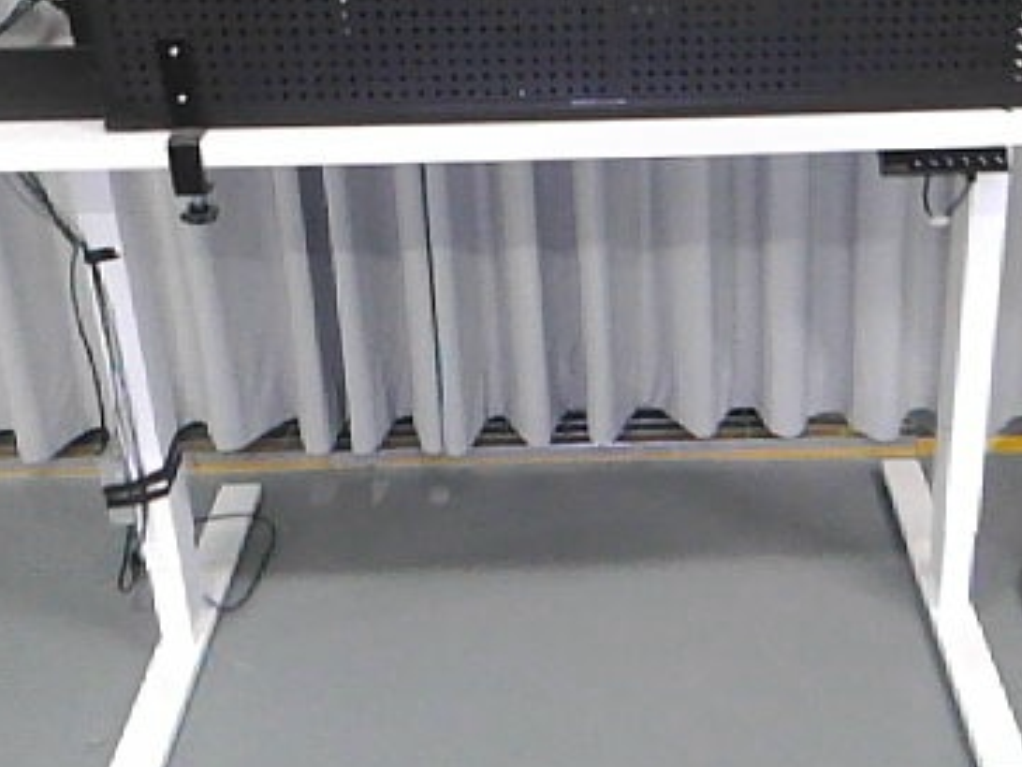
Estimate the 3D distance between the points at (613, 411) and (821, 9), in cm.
111.0
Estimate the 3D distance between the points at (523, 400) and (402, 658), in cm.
50.8
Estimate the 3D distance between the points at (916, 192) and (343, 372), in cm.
96.8
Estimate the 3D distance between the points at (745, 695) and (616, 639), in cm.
21.0
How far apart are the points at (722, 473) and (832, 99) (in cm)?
107.4
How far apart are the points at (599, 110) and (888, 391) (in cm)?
111.4
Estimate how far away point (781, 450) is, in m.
2.319
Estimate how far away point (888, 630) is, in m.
1.959
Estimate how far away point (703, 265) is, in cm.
218.3
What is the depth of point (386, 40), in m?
1.301
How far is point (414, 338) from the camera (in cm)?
219.9
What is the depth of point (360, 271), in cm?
214.3
